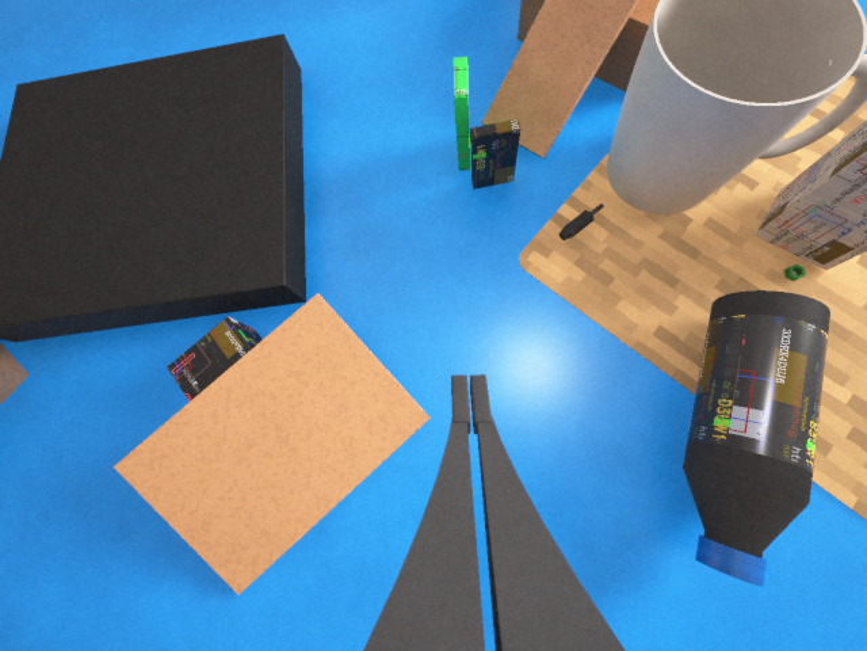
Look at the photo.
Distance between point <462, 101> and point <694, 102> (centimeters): 13
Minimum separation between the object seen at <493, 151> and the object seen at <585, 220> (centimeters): 6
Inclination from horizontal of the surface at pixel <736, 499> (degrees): 41
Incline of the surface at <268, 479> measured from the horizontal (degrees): 19
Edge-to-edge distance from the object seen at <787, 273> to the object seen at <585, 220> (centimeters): 13
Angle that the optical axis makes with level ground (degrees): 74
